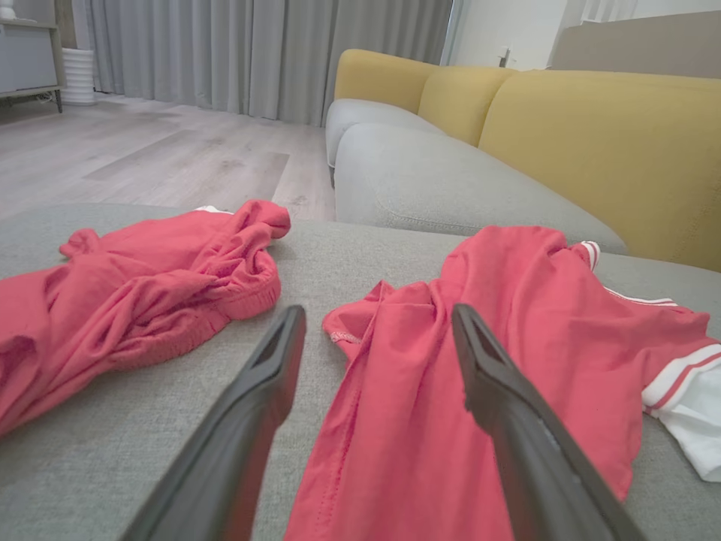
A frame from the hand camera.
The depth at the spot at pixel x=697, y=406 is 224 mm.
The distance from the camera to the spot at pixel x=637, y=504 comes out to 172 mm.
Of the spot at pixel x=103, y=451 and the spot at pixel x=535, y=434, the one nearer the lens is the spot at pixel x=535, y=434.
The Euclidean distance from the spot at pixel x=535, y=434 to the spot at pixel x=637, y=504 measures 176 mm.
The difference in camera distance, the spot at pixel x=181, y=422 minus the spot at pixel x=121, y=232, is -146 mm.
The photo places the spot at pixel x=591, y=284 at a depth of 309 mm.
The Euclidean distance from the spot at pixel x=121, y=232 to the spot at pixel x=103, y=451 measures 219 mm.
